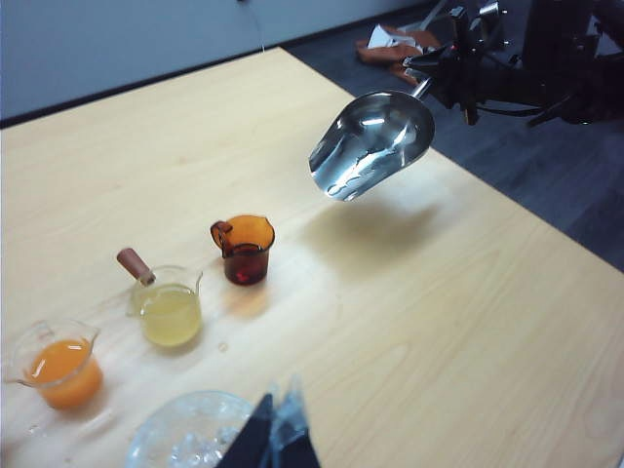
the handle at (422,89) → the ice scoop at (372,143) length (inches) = 4.9
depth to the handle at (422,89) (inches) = 23.2
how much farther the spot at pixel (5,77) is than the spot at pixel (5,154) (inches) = 37.0
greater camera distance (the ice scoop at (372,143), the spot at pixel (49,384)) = ice scoop at (372,143)
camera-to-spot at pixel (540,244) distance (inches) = 24.1
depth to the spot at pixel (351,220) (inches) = 23.2
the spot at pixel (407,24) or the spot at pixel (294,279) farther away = spot at pixel (407,24)
